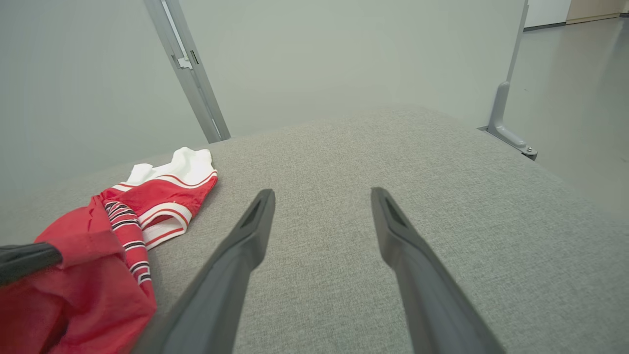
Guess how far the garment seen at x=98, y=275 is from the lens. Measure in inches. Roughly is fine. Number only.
6
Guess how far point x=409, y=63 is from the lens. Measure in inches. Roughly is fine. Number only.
29
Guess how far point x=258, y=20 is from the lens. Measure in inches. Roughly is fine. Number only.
24
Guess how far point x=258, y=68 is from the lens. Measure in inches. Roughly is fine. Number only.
27
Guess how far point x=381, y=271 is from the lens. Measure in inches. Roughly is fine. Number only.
8
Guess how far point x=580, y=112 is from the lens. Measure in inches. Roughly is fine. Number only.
40
